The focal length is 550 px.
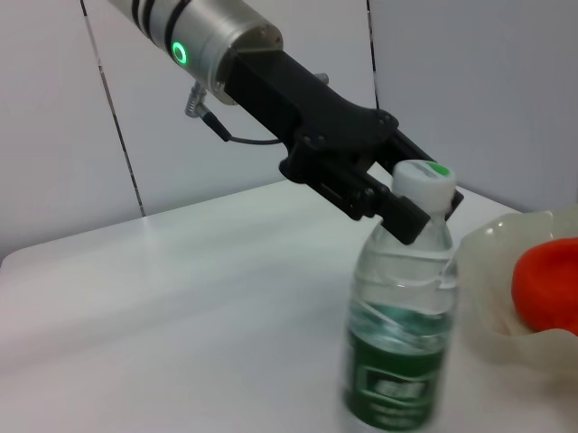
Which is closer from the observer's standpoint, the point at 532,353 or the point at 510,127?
the point at 532,353

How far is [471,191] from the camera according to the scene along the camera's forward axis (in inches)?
28.32

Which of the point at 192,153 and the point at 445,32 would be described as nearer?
the point at 445,32

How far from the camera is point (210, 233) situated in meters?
0.723

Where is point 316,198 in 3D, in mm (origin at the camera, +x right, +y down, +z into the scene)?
(31, -27, 781)

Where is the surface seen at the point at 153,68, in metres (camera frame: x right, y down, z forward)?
(-0.197, -0.210, 0.769)

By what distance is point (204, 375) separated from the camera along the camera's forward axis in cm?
44.4

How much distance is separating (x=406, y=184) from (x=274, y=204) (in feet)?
1.645

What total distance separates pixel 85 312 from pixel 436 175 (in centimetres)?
42.4

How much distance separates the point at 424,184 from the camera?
290 mm

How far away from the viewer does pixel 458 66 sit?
2.205 feet

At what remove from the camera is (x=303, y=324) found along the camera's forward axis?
490 mm

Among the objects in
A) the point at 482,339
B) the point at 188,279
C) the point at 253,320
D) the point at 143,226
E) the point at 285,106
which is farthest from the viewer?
the point at 143,226

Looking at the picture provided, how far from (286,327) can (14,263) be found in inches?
17.11

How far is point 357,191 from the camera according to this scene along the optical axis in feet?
0.961

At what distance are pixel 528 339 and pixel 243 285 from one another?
1.004 ft

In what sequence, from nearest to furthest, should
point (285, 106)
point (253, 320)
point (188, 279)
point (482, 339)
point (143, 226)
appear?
point (285, 106) < point (482, 339) < point (253, 320) < point (188, 279) < point (143, 226)

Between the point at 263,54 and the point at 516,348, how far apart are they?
0.249 metres

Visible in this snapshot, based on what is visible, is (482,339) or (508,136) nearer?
(482,339)

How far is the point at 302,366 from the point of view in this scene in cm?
43.5

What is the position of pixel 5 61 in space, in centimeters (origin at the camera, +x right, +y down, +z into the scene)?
(-37.3, -20.2, 71.3)

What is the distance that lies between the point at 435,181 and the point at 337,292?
261 millimetres

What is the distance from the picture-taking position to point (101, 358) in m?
0.490
